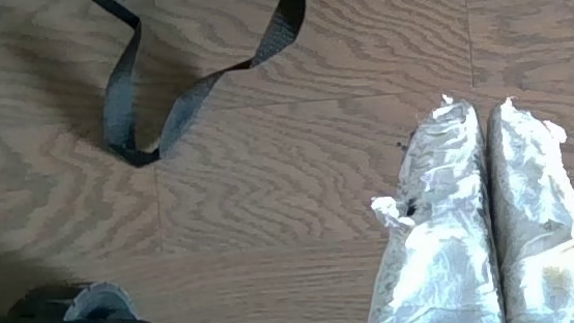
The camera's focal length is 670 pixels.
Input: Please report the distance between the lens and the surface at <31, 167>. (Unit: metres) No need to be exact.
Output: 0.70
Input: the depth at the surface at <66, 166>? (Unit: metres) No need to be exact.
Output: 0.69
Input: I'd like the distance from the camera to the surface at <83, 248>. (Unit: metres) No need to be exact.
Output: 0.68
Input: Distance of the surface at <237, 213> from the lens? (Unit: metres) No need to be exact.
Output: 0.64
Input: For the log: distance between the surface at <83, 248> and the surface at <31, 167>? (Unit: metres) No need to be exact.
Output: 0.09
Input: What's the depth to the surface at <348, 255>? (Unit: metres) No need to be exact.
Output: 0.62
